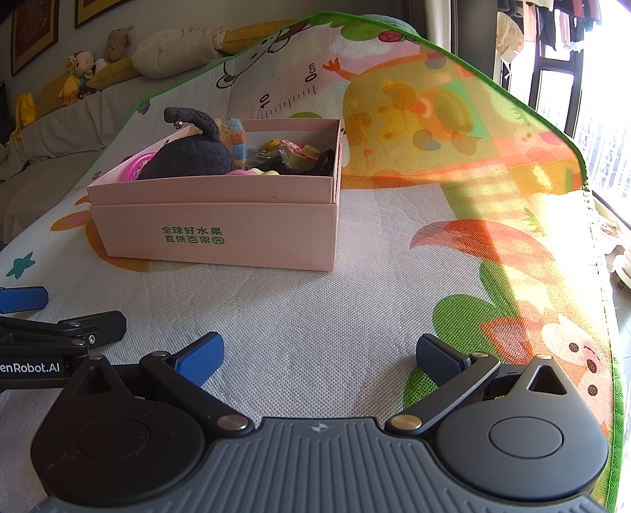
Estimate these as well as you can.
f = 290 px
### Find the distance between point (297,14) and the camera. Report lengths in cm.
About 86.4 cm.

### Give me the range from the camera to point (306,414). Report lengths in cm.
The depth is 12.2 cm.

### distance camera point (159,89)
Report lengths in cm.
Maybe 88.5 cm.

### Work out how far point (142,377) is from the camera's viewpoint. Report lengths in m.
The camera is 0.073 m from point (142,377).

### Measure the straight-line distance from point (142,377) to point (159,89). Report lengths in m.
1.241 m or so.

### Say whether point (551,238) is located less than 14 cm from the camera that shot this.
Nope.

